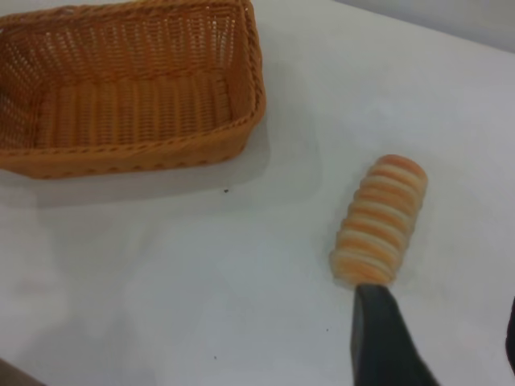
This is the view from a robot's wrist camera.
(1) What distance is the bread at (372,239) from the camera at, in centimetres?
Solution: approximately 45.4 cm
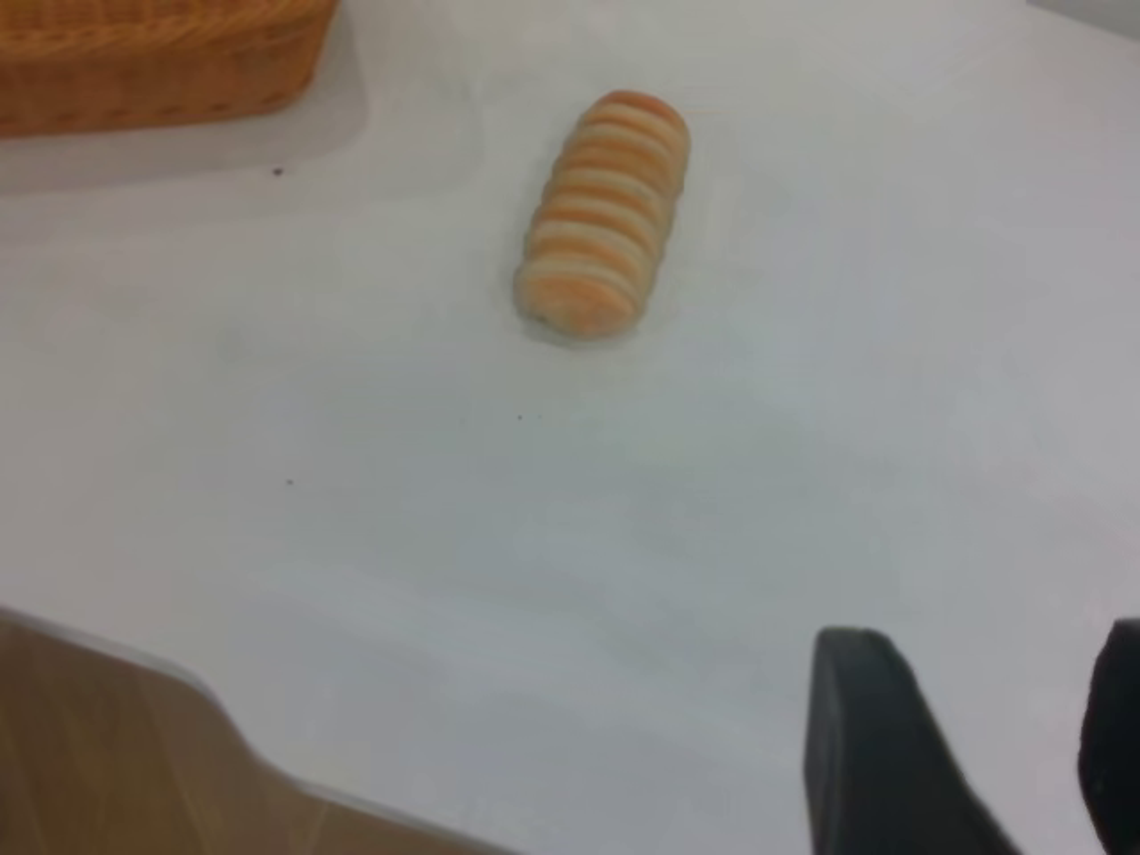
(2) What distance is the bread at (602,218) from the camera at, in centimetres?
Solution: approximately 50.9 cm
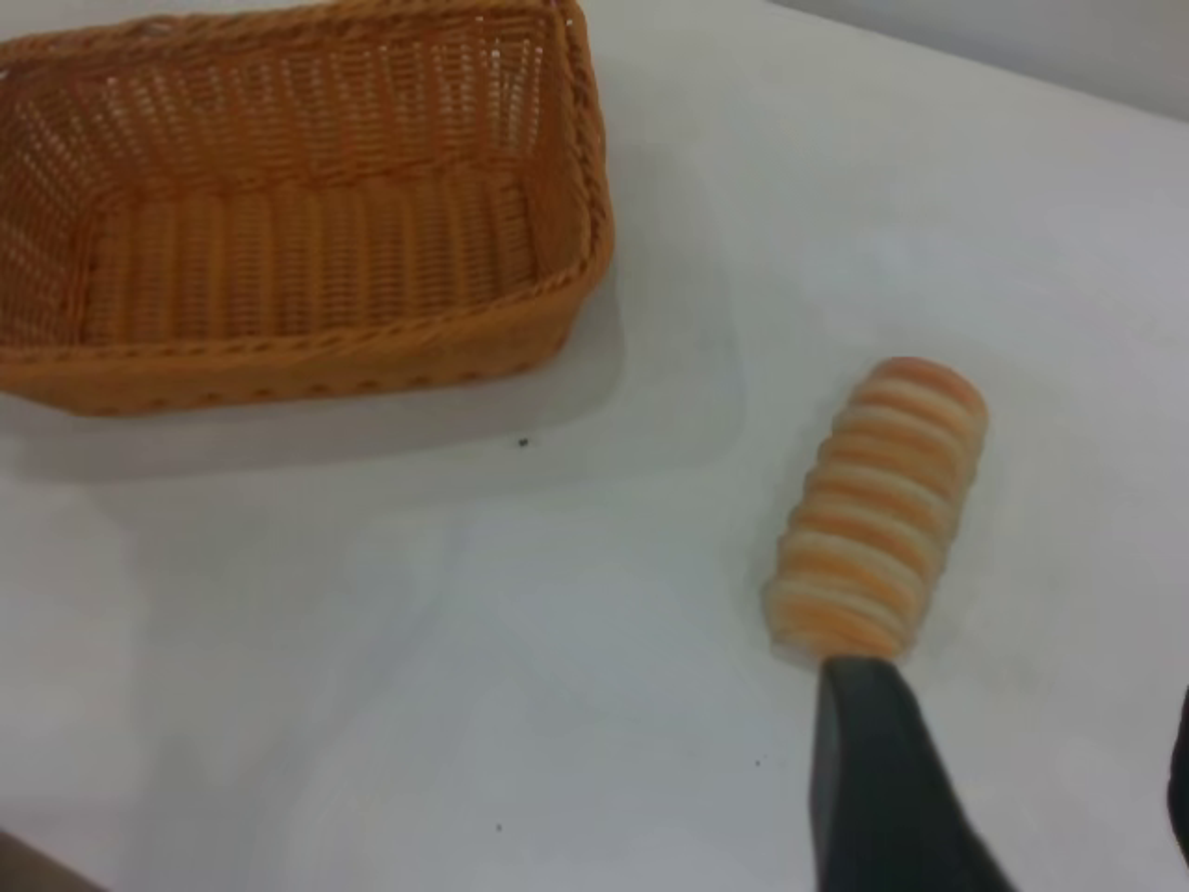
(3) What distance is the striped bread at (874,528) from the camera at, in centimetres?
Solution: approximately 45.9 cm
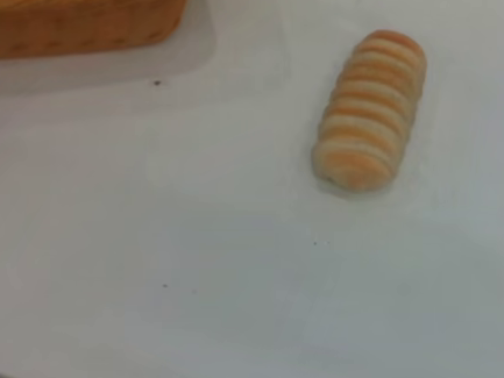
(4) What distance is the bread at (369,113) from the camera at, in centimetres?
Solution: approximately 50.8 cm
